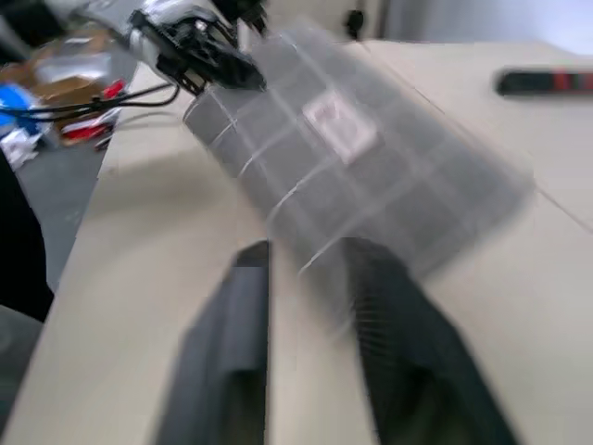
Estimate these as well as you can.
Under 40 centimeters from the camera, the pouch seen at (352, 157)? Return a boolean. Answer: True
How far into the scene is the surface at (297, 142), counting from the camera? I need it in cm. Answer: 23.3 centimeters.
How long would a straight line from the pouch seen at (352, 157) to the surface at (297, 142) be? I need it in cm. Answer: 3.7 centimeters.
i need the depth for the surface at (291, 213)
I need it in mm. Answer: 216 millimeters.
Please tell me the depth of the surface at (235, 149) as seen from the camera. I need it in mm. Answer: 248 millimeters.
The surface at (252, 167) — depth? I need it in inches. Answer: 9.4 inches.
